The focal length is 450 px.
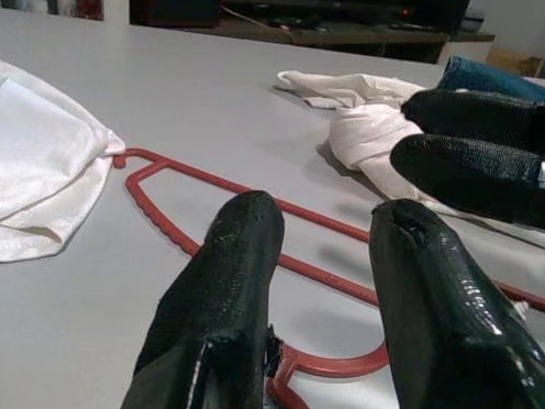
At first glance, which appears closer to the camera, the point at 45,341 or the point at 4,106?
the point at 45,341

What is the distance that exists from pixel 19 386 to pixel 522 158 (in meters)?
0.191

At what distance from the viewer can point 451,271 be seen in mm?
68

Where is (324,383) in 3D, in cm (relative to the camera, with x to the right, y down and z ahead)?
(2.0, 6.9, 17.5)

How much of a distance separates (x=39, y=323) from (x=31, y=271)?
0.035m

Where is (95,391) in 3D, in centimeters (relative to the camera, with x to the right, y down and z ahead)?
(-6.1, 6.5, 15.8)

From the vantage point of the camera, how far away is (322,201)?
0.302 metres

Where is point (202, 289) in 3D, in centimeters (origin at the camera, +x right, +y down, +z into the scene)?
(-1.0, 1.3, 6.7)

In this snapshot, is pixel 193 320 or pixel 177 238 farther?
pixel 177 238

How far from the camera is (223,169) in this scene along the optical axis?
1.057 ft

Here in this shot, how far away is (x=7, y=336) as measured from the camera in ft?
0.566

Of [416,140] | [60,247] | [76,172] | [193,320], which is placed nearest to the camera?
[193,320]

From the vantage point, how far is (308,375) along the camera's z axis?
17.8cm

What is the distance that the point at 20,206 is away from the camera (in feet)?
0.792

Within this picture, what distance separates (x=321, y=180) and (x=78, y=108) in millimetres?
188

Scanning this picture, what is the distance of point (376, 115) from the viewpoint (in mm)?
345

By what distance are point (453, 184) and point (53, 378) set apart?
0.527ft

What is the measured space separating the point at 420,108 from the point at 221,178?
14.3 centimetres

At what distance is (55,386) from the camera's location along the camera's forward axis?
0.517ft

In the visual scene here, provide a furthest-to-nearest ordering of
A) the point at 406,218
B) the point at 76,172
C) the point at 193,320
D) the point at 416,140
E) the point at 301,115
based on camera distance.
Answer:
the point at 301,115 → the point at 76,172 → the point at 416,140 → the point at 406,218 → the point at 193,320

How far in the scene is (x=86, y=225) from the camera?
24.3 centimetres

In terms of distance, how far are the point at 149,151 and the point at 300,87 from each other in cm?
23.7

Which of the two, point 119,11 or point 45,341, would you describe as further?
point 119,11
